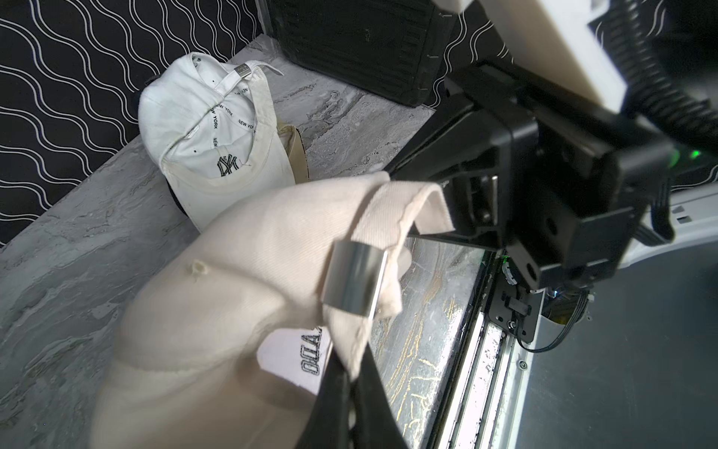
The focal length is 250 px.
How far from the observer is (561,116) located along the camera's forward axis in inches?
4.21

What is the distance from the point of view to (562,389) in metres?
0.35

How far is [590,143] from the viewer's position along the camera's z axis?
9.4 cm

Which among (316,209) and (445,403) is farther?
(445,403)

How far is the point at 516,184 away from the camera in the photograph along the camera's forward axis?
114 millimetres

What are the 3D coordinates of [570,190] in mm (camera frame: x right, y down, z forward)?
(89, -8, 102)

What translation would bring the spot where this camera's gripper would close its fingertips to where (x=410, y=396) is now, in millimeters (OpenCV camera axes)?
(79, 189, 252)

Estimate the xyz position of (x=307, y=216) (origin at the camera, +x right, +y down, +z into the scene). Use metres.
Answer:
(-0.019, 0.001, 0.105)

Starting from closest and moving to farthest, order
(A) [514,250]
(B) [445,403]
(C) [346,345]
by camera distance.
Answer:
1. (C) [346,345]
2. (A) [514,250]
3. (B) [445,403]

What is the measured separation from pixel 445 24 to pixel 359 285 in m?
0.48

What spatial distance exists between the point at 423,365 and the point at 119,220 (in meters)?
0.55

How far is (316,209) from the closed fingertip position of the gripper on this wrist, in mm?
55

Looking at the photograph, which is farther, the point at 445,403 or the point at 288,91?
the point at 288,91

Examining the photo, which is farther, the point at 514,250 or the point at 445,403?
the point at 445,403

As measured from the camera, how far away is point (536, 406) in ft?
1.14

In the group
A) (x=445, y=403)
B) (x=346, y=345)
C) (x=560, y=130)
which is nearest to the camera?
(x=346, y=345)

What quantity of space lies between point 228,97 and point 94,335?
1.240ft

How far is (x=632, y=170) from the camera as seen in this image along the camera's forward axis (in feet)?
0.28

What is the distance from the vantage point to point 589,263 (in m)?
0.11

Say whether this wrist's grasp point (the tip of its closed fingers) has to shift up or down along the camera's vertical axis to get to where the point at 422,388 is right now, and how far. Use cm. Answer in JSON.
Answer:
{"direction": "down", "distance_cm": 18.1}

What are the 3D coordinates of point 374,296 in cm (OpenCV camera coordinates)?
(0.7, 2.7, 8.7)

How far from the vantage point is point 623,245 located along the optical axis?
10.6 centimetres

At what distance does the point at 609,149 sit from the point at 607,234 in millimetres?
33

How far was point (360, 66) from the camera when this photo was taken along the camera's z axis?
21.28 inches

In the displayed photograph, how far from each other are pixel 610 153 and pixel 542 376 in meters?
0.41

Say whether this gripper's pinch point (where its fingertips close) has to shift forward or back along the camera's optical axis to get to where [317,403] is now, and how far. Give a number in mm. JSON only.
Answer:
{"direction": "back", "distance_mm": 30}

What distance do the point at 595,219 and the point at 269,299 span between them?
13.6cm
